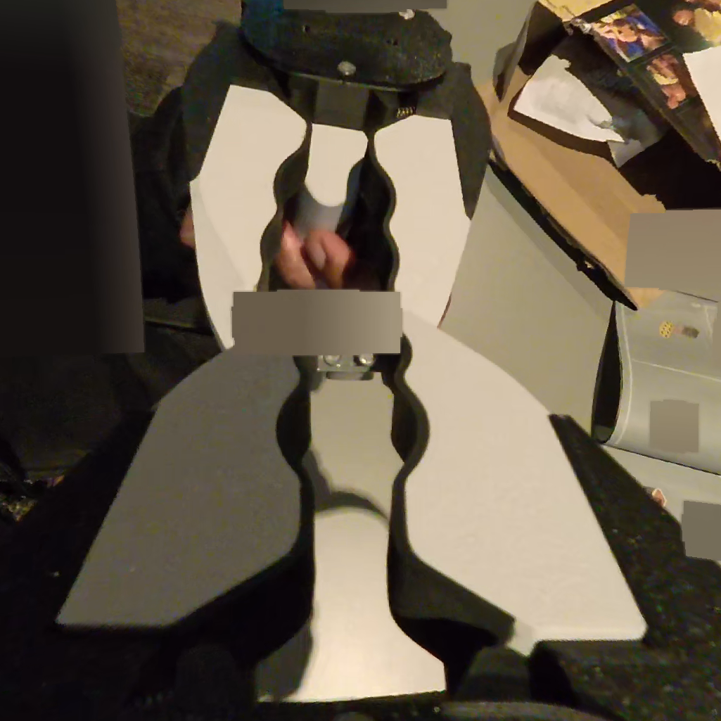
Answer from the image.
Q: Is the camera more than 150 mm away from the spot at pixel [259, 461]?
[1] No
[2] Yes
A: 1
Q: Find the real distance, not the image one, between the spot at pixel [245, 554] and the spot at pixel [259, 461]. In mm, please.
A: 17 mm
Q: Which is further off, the spot at pixel [456, 52] or the spot at pixel [143, 3]?
[1] the spot at pixel [456, 52]
[2] the spot at pixel [143, 3]
A: 2
Q: Compute the norm of the vector from the spot at pixel [402, 90] to the spot at pixel [231, 138].
[1] 24 mm
[2] 61 mm
[3] 38 mm
[4] 96 mm
A: 2
